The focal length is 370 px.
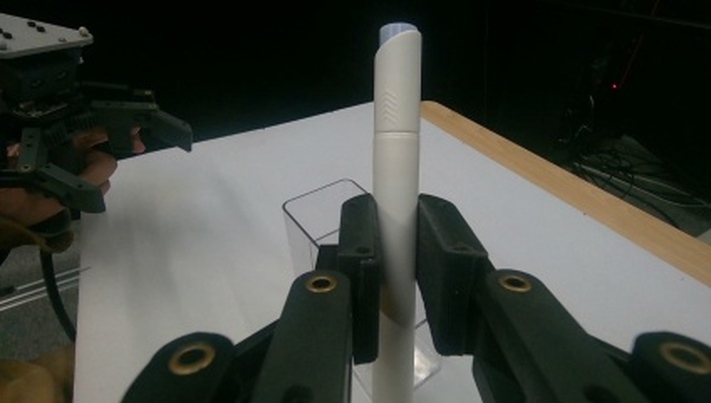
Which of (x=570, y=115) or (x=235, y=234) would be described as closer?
(x=235, y=234)

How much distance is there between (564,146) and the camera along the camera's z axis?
1.756 meters

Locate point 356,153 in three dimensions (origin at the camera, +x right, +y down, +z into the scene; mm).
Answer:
(2, -69, 533)

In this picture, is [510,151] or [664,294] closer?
[664,294]

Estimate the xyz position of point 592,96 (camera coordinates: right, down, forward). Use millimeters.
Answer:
(1148, -505, 1747)

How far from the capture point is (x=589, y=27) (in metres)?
1.399

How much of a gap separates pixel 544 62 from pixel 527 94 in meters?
0.142

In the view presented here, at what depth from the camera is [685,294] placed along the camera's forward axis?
33.1 centimetres

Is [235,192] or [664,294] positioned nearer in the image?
[664,294]

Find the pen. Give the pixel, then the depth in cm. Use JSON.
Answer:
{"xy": [398, 168], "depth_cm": 8.6}

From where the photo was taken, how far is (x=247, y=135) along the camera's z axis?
22.43 inches

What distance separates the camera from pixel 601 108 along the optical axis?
1816mm

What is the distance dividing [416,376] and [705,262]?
0.346 metres

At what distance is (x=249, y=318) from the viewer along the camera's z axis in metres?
0.308

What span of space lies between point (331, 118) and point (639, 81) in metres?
1.808

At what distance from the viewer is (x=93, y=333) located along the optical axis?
0.293 meters

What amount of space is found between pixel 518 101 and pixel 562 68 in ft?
0.683

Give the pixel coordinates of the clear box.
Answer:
[319, 209]

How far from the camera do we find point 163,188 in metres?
0.451
